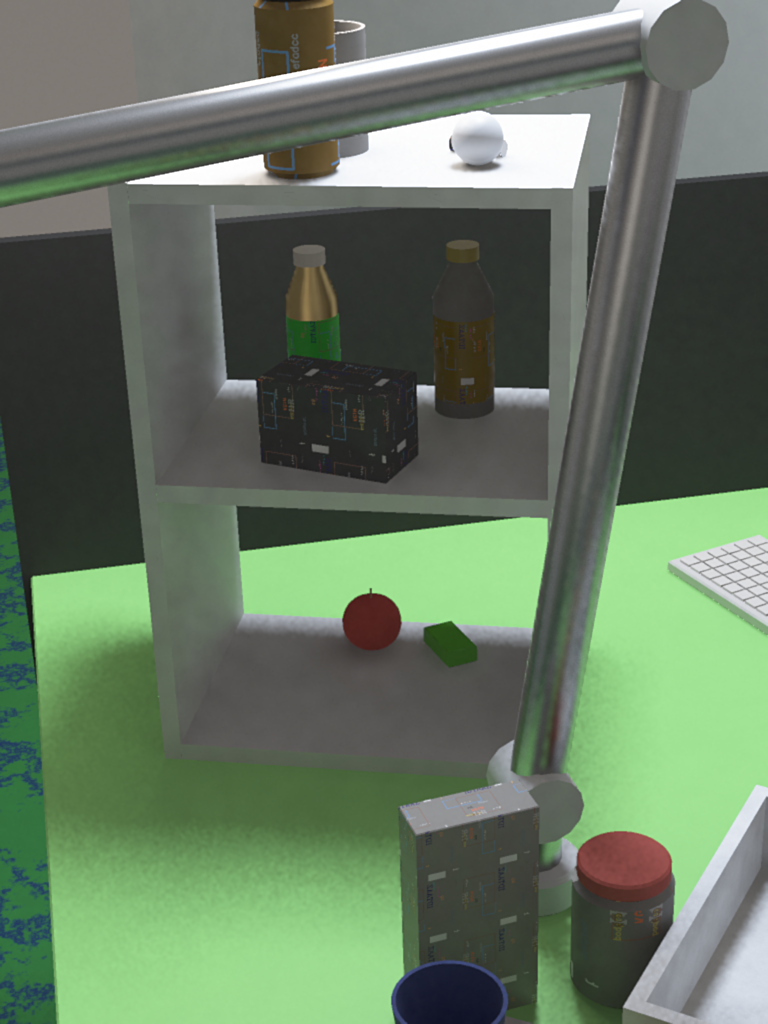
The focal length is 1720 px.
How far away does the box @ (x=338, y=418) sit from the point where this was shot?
1.48 m

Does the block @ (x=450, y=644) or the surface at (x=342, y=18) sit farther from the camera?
The surface at (x=342, y=18)

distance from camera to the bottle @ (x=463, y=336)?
1.58 m

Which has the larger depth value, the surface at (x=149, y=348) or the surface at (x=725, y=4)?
The surface at (x=725, y=4)

